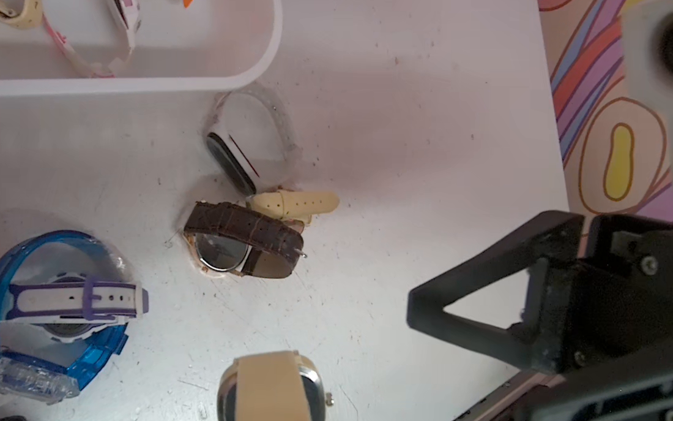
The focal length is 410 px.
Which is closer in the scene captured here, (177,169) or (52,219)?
(52,219)

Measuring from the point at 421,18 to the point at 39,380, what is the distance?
16.79 inches

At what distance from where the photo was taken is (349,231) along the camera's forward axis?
33.7cm

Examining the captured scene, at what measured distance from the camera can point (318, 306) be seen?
1.003ft

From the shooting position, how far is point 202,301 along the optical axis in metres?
0.245

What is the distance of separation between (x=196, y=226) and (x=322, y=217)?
11.3cm

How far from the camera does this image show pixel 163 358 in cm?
22.3

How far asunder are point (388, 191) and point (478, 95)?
0.188 meters

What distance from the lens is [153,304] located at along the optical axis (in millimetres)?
224

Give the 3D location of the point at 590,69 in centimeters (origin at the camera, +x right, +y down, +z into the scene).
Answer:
(33.9, -17.6, 64.3)

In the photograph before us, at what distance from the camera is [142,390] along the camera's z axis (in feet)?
0.698

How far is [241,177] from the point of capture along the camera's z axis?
0.263 m

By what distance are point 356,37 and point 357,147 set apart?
0.090m

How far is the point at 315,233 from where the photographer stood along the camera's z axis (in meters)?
0.313

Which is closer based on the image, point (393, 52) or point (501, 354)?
point (501, 354)

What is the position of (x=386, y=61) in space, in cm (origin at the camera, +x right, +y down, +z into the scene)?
(4.1, -12.3, 39.6)

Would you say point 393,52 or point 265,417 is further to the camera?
point 393,52

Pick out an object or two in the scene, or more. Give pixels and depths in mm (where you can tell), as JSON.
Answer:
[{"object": "blue watch", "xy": [50, 306], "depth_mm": 159}, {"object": "brown-strapped watch", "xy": [243, 241]}]
